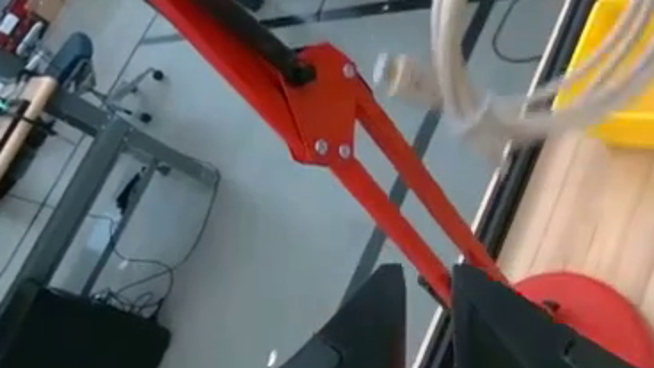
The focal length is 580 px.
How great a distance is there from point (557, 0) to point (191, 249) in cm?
185.0

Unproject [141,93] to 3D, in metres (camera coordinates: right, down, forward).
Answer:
(-1.282, -0.630, 4.146)

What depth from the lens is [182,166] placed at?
2.76 m

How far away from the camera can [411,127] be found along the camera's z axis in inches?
78.84

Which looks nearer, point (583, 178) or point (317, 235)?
point (583, 178)

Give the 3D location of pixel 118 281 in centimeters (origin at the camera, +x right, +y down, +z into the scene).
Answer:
(-100.4, 47.6, 287.7)

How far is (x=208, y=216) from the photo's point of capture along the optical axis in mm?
2721

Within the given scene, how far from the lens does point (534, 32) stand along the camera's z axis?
177.3 centimetres

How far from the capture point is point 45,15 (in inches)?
241.73

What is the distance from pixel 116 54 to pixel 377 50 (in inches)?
125.25

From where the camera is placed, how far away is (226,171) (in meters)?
2.80

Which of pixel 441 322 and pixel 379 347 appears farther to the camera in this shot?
pixel 441 322

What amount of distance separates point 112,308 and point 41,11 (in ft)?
15.82

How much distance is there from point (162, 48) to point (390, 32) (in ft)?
7.83

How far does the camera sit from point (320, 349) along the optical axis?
0.233 ft

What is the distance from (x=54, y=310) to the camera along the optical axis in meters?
2.22

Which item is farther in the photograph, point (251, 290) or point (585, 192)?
point (251, 290)

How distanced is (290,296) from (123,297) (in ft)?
3.54

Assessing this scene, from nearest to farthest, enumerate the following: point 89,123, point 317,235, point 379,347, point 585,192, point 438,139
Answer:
point 379,347, point 585,192, point 438,139, point 317,235, point 89,123

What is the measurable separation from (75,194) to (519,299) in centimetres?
252.0

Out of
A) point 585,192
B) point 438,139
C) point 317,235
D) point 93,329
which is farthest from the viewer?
point 93,329

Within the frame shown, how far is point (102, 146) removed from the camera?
8.109 ft

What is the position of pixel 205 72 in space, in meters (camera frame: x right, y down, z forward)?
(-0.720, -0.671, 3.544)
